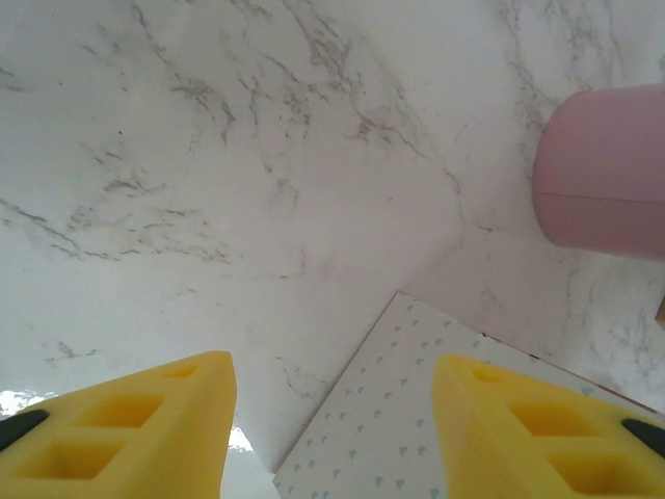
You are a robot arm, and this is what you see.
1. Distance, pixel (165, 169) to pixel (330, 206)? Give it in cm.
7.2 cm
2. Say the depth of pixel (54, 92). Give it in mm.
126 mm
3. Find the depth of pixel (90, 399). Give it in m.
0.069 m
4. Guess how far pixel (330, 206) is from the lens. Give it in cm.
18.4 cm
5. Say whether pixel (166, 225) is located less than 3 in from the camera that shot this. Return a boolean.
False
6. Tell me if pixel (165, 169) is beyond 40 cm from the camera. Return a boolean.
False
